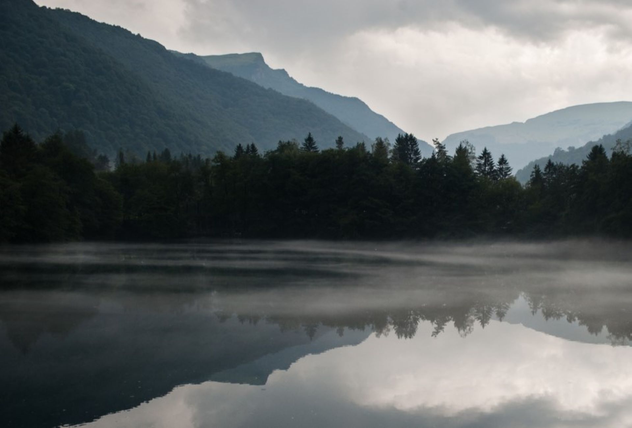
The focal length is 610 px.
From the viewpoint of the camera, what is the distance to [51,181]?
64500 millimetres

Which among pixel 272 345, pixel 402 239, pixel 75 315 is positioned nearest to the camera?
pixel 272 345

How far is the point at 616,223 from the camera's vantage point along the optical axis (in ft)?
180

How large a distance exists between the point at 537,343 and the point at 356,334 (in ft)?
18.6

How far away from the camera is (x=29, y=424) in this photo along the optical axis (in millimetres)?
10969

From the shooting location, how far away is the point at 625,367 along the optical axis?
1611 cm

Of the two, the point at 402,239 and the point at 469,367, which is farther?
the point at 402,239

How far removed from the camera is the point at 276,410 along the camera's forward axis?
40.4 feet

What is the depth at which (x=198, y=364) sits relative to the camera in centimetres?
1541

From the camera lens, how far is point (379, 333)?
20156 mm

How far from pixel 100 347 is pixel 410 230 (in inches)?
2463

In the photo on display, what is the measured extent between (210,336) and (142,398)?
5988 millimetres

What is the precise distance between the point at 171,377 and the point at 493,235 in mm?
65061

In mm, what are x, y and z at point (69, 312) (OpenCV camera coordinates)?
(-8819, 3522, 22031)

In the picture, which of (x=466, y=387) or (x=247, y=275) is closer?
(x=466, y=387)

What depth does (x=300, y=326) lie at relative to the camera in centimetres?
2053

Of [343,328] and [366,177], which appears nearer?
[343,328]

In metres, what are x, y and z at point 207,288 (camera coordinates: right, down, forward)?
(-5.28, 3.63, 30.03)

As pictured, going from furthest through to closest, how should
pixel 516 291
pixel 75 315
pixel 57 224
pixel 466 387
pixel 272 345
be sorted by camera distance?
1. pixel 57 224
2. pixel 516 291
3. pixel 75 315
4. pixel 272 345
5. pixel 466 387

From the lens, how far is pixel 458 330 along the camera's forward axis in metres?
21.1

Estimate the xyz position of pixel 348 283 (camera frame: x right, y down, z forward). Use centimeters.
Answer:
(172, 367, 3225)

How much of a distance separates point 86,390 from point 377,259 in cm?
3837

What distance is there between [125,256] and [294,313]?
29.4 meters
